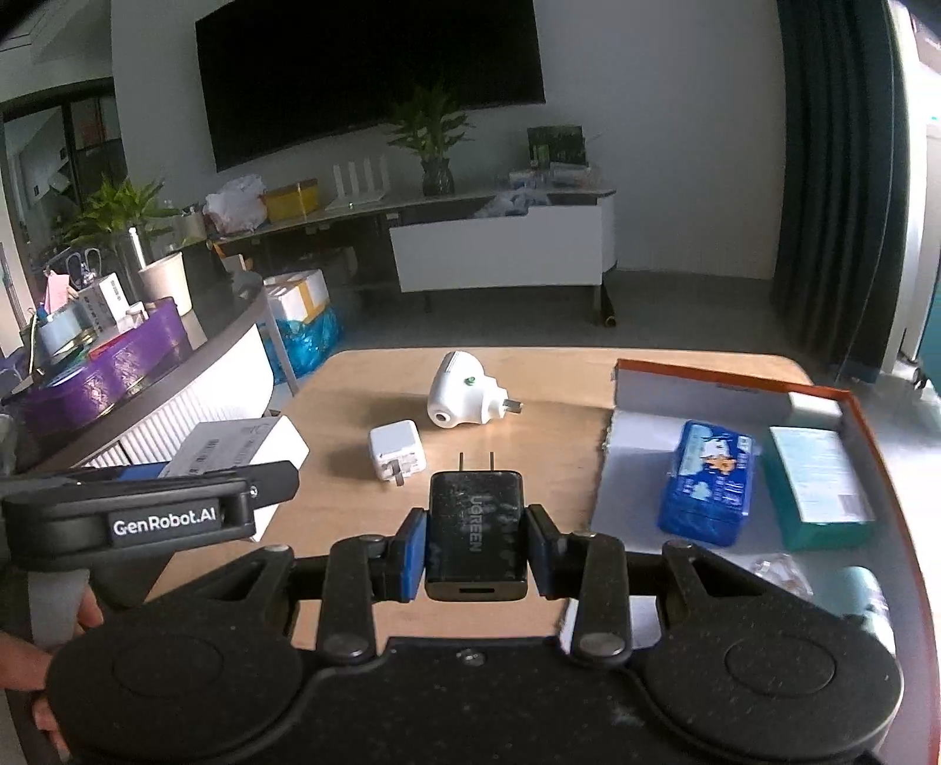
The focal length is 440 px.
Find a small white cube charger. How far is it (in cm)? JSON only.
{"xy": [397, 451], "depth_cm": 31.9}
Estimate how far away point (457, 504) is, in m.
0.127
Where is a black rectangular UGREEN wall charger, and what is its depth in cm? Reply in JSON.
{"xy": [477, 536], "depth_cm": 12.0}
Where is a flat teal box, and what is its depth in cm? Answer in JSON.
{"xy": [818, 477], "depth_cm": 22.2}
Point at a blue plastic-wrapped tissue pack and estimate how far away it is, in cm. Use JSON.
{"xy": [709, 477], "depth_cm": 24.1}
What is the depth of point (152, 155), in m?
1.343
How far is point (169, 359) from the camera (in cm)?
47.0
